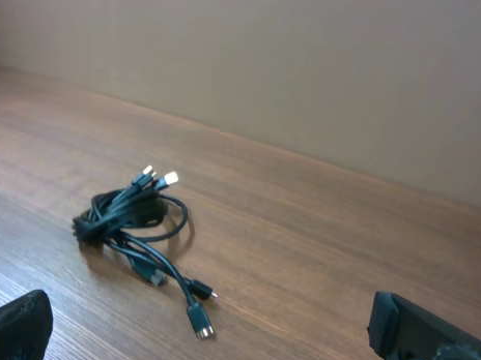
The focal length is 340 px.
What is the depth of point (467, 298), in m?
0.354
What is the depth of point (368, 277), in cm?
36.4
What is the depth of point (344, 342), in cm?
29.2
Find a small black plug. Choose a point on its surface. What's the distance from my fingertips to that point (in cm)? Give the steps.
Where the fingertips would meet: pixel (215, 308), depth ≈ 9.5 cm
Small black plug: pixel (197, 316), depth ≈ 28.6 cm
Ahead = object depth - fingertip depth = 28.6 - 9.5 = 19.1 cm
Right of the fingertips ≈ -1.6 cm
Down from the fingertips ≈ 7.7 cm
Distance = √(ahead² + right² + down²) = √(19.1² + (-1.6)² + 7.7²) = 20.7 cm
